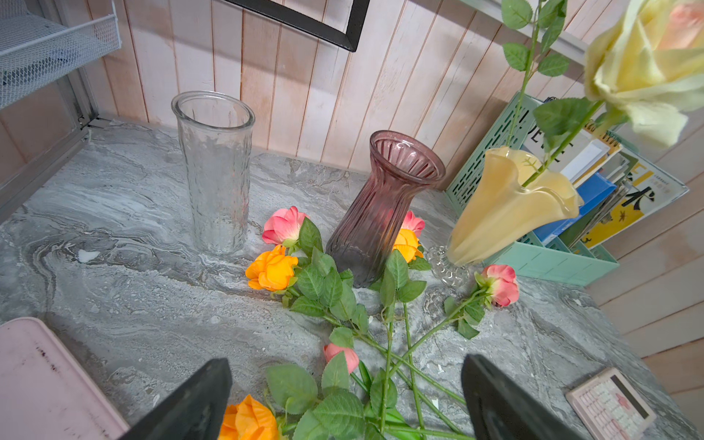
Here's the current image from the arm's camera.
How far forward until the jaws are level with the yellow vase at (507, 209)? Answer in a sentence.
In the pointing direction, the distance still to close between the jaws and the yellow vase at (507, 209) is 0.252 m.
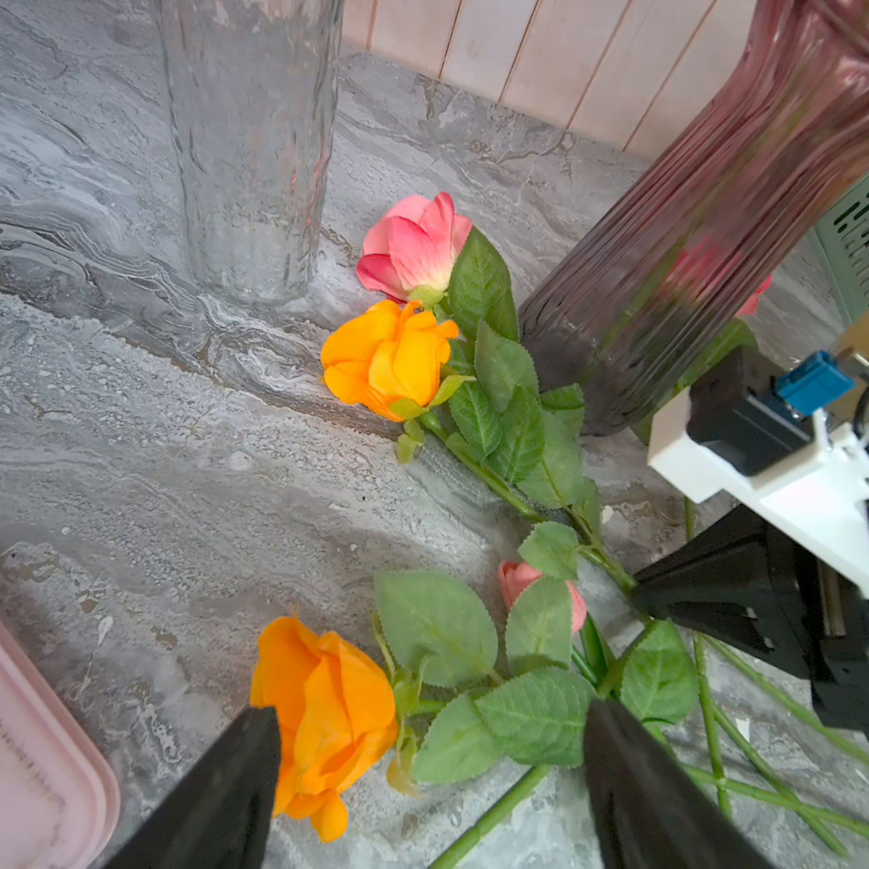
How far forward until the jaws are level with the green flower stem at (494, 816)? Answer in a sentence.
In the pointing direction, the distance still to close between the jaws and the green flower stem at (494, 816) is 0.055 m.
